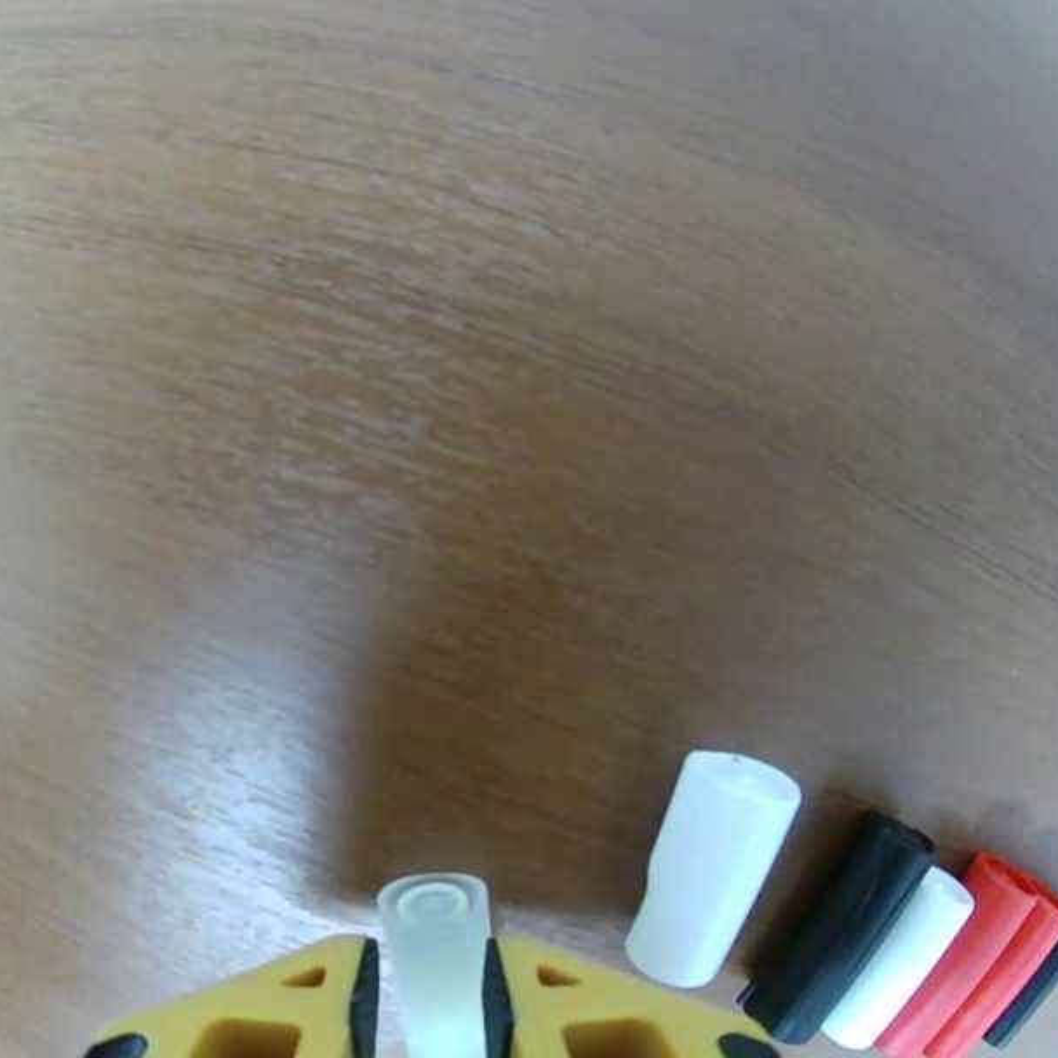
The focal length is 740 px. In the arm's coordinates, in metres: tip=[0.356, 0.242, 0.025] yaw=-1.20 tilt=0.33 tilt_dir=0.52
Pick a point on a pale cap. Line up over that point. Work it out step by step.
Pale cap: pixel (432, 924)
Going straight down, the gripper lands at: (469, 921)
Error right in the picture ~ -0.006 m
Error up in the picture ~ -0.001 m
Picture right, in the arm's axes = (cos(yaw), sin(yaw)) = (cos(-1.20), sin(-1.20)) = (0.362, -0.932)
Picture up, in the arm's axes = (-sin(yaw), cos(yaw)) = (0.932, 0.362)
Move = error right * picture right + error up * picture up = -0.006 * (0.362, -0.932) + (-0.001) * (0.932, 0.362) = (-0.003, 0.005) m
Goal = tip + move = (0.356, 0.242) + (-0.003, 0.005) = (0.353, 0.247) m
Distance to move = sqrt((-0.003)**2 + 0.005**2) = 0.006 m
Lined up to begin with (within 0.02 m)? 0.006 < 0.02, so yes
